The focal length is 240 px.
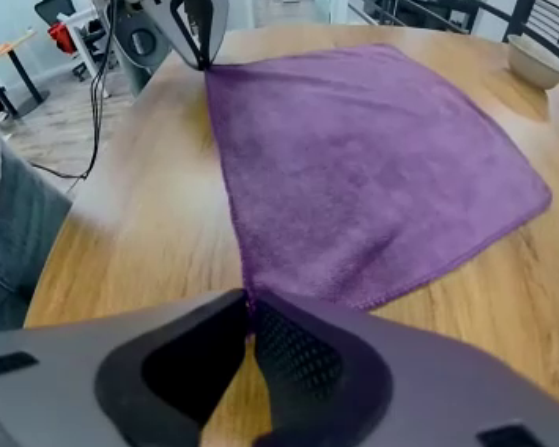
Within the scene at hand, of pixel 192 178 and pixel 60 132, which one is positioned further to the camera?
pixel 60 132

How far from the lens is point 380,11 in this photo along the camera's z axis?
1444mm

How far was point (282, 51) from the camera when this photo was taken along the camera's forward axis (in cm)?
27.4

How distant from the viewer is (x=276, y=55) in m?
0.27

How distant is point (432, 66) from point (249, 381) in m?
0.39

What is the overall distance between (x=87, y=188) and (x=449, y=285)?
287 millimetres

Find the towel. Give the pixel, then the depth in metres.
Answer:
(367, 164), 0.173 metres

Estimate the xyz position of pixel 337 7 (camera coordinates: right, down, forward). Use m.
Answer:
(0.700, -2.265, 1.860)

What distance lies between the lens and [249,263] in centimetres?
14.3

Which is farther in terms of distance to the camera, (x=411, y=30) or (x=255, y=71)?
(x=411, y=30)

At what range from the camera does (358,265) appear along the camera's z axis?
139mm

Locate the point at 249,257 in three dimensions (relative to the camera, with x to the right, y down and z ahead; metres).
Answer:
(-0.018, 0.021, 0.145)

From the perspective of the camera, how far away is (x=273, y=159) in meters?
0.18

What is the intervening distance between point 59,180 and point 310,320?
1833 millimetres

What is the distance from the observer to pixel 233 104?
0.710 ft

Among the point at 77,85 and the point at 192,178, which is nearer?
the point at 192,178

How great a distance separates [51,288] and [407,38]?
1.794 ft

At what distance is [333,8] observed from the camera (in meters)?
1.90
